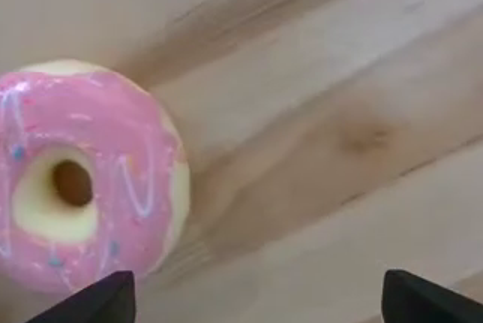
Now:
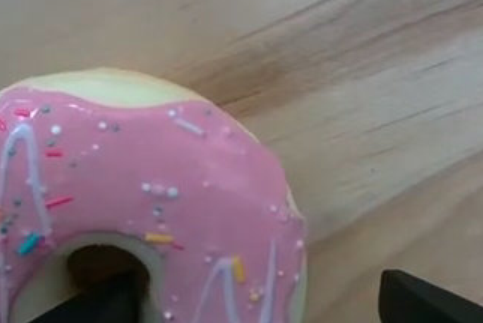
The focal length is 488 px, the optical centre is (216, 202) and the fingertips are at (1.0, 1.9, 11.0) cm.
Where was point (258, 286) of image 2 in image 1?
[144, 175]
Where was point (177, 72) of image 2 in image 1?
[119, 57]
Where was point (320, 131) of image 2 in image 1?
[207, 89]
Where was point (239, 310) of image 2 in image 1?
[135, 190]
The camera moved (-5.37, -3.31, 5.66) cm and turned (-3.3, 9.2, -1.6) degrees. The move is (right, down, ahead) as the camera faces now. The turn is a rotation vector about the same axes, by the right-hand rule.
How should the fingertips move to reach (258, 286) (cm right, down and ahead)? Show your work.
In image 1: (144, 175)
Lens distortion: small
With the camera's turn undone = (144, 175) rotated by (3.3, -9.2, 1.6) degrees = (62, 142)
Disparity in x = 62 - 258 = -196 px
Pixels from centre = 62 - 216 = -154 px
Depth = (focal length * move right - pixels from centre * move ahead) / disparity = (488 * (-5.37) - (-154) * 5.66) / (-196) = (-2620.56 - (-871.64)) / (-196) = -1748.92 / (-196) = 8.9 cm
Right of the camera = (x - centre x) * depth / focal length = (258 - 216) * 8.9 / 488 = 0.8 cm
Down from the camera = (y - centre y) * depth / focal length = (286 - 202) * 8.9 / 488 = 1.5 cm
From the fingertips = (right, down, depth) - fingertips = (0.8, 1.5, 8.9) - (1.0, 1.9, 11.0) = (-0.2, -0.4, -2.1) cm
Between the fingers? maybe
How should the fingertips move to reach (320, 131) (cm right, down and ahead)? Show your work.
In image 1: (207, 89)
Lens distortion: small
With the camera's turn undone = (207, 89) rotated by (3.3, -9.2, 1.6) degrees = (131, 56)
Disparity in x = 131 - 320 = -189 px
Pixels from centre = 131 - 216 = -85 px
Depth = (focal length * move right - pixels from centre * move ahead) / disparity = (488 * (-5.37) - (-85) * 5.66) / (-189) = (-2620.56 - (-481.1)) / (-189) = -2139.46 / (-189) = 11.3 cm
Right of the camera = (x - centre x) * depth / focal length = (320 - 216) * 11.3 / 488 = 2.4 cm
Down from the camera = (y - centre y) * depth / focal length = (131 - 202) * 11.3 / 488 = -1.6 cm
From the fingertips = (right, down, depth) - fingertips = (2.4, -1.6, 11.3) - (1.0, 1.9, 11.0) = (1.4, -3.5, 0.3) cm
Between the fingers? no
